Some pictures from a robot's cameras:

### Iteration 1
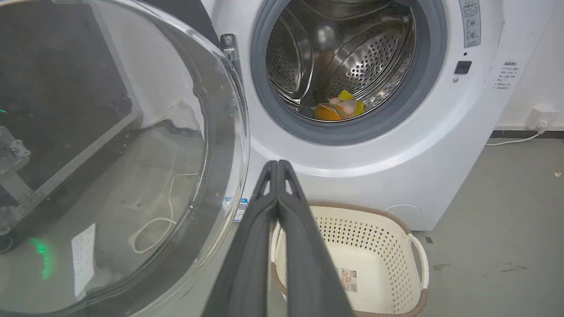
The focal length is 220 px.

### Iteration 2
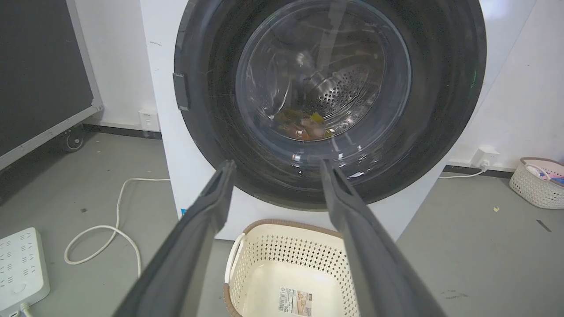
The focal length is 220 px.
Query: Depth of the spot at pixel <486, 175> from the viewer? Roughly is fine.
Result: 110 centimeters
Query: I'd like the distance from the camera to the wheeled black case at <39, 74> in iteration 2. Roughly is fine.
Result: 71 centimeters
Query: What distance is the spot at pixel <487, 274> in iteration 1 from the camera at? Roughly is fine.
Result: 53 centimeters
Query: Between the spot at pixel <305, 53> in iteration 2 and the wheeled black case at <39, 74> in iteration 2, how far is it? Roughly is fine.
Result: 95 centimeters
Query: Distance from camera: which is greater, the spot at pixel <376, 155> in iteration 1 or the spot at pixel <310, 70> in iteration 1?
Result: the spot at pixel <310, 70> in iteration 1
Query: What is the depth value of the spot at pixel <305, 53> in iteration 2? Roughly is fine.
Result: 39 centimeters
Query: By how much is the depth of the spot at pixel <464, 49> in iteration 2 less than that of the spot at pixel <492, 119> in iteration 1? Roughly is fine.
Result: 9 centimeters
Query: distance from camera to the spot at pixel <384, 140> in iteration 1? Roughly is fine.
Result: 46 centimeters
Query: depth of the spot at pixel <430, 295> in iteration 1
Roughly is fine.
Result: 50 centimeters
